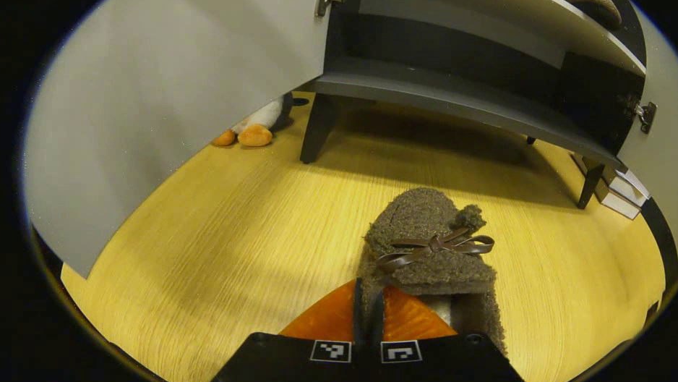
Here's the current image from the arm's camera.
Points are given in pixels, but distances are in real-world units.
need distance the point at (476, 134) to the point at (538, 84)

Around 20.1 cm

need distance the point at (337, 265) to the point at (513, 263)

Around 17.1 cm

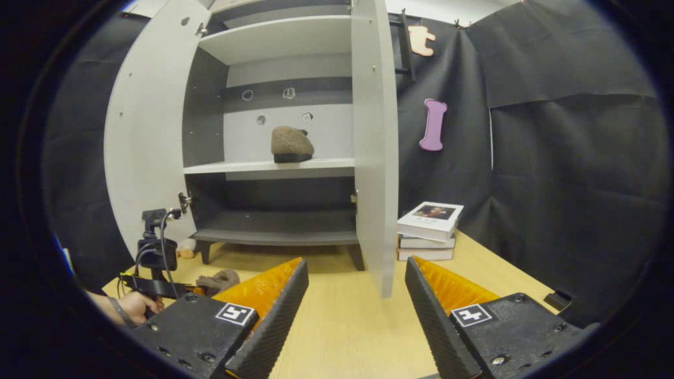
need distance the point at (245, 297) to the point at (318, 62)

Around 80.0 cm

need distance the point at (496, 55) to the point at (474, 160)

Around 67.7 cm

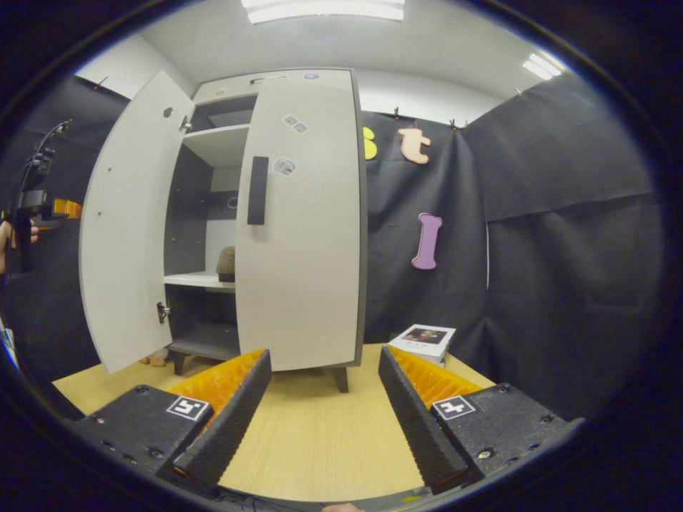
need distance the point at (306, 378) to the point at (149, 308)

Around 45.6 cm

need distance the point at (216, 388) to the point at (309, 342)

Around 39.4 cm

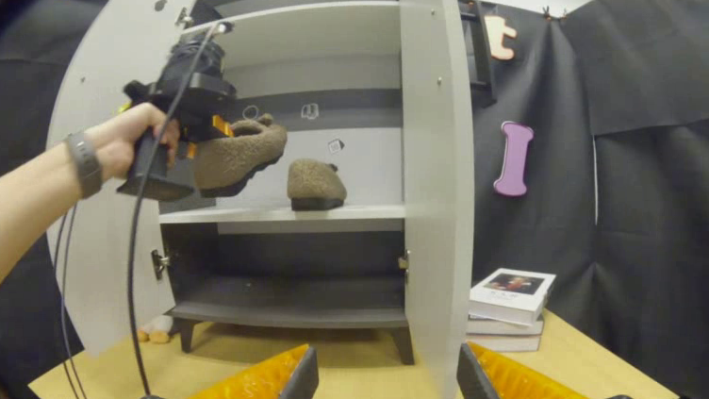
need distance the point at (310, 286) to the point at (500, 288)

Around 43.4 cm

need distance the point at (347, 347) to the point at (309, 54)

Around 78.7 cm

